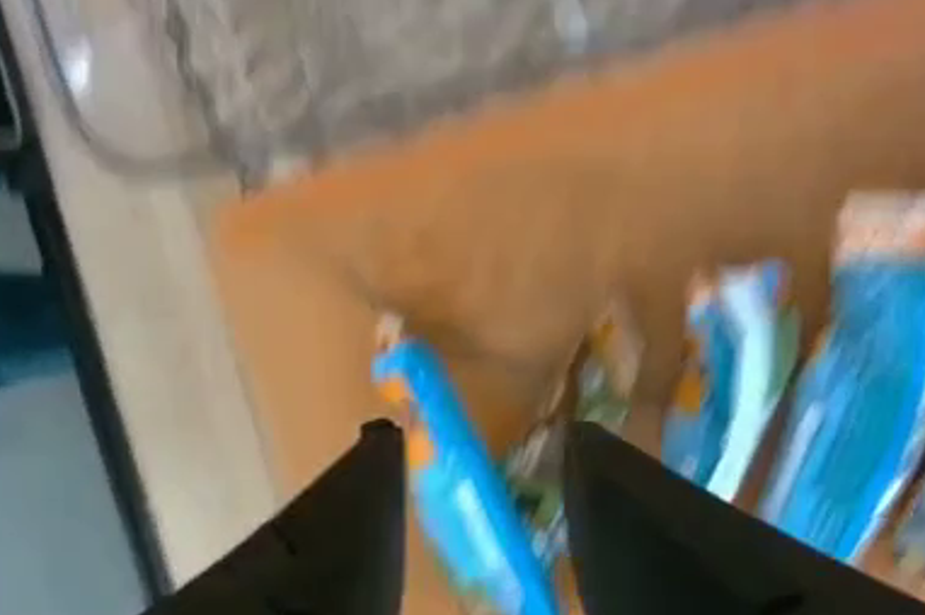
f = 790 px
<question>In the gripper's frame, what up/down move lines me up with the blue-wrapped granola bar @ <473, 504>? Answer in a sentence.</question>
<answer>The up/down offset of the blue-wrapped granola bar @ <473, 504> from the tool axis, in the gripper's frame, is 3.2 inches down.</answer>
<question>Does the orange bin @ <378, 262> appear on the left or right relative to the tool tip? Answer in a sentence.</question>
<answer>The side of the gripper that the orange bin @ <378, 262> is on is the left.</answer>
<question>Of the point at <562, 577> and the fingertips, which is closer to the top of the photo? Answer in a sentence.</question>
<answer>The fingertips are closer to the top edge than the point at <562, 577>.</answer>
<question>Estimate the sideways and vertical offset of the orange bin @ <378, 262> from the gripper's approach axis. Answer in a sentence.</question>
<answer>In the end effector's frame, pointing the fingers straight at the orange bin @ <378, 262> calls for a shift of 1.1 inches left and 0.9 inches down.</answer>
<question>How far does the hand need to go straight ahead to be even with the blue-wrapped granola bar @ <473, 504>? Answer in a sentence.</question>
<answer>Depth-wise, along the approach, the blue-wrapped granola bar @ <473, 504> lies in front of the fingers by 4.5 inches.</answer>
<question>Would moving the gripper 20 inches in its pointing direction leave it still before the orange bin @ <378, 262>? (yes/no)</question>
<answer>No.</answer>
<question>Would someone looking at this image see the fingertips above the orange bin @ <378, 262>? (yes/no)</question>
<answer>No.</answer>
